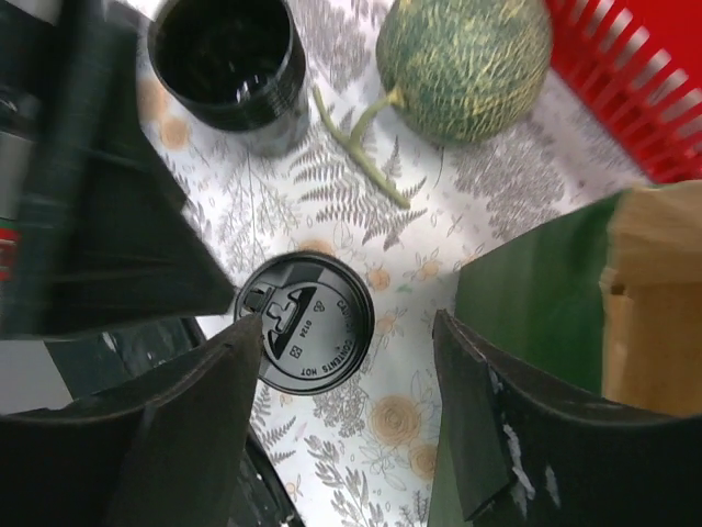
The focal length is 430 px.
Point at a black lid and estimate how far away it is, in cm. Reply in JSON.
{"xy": [313, 302], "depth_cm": 26.2}
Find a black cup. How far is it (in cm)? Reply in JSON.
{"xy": [227, 57], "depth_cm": 31.7}
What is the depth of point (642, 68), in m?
0.269
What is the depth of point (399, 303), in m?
0.360
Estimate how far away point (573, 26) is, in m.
0.295
